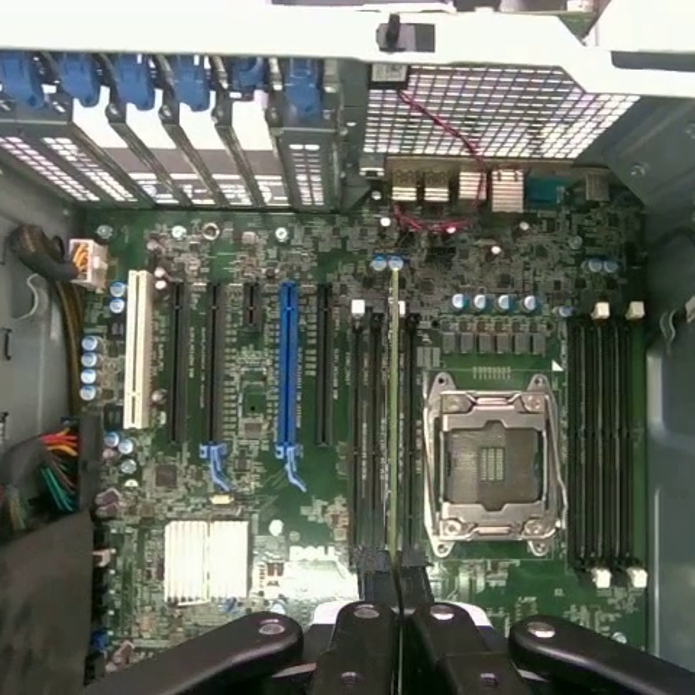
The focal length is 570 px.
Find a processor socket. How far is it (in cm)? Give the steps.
Position in the image: (495, 485)
Endpoints: (495, 391), (495, 539)
Size in the image = 539 - 391 = 148 px
Real size ≈ 8.2 cm
Distance = focal length * real size / size in the image = 570 * 8.2 / 148 = 31.6 cm
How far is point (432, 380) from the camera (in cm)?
32.4
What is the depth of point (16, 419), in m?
0.269
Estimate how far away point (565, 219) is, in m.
0.334
